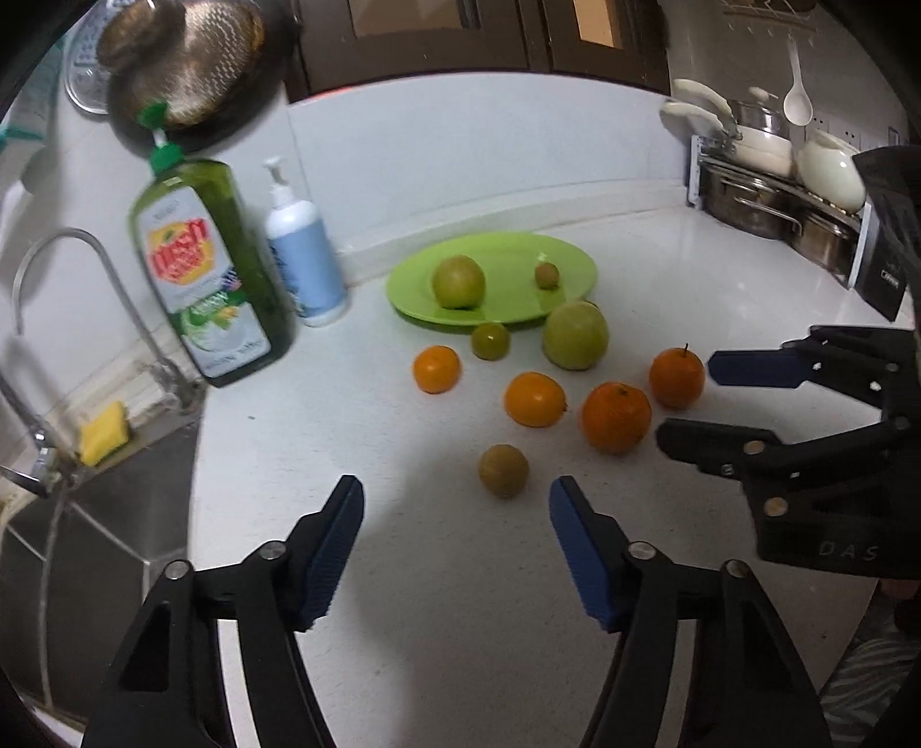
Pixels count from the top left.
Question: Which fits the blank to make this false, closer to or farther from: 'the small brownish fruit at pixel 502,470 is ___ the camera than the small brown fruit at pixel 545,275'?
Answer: Farther from

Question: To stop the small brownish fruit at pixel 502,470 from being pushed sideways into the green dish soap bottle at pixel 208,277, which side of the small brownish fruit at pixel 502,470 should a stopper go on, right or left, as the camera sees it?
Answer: Left

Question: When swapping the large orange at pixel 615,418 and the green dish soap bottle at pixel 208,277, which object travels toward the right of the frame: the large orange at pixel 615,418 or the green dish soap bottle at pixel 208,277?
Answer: The green dish soap bottle

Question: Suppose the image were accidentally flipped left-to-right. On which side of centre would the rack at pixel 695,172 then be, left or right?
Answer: Left

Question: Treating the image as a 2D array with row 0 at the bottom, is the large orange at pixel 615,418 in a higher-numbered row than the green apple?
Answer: No

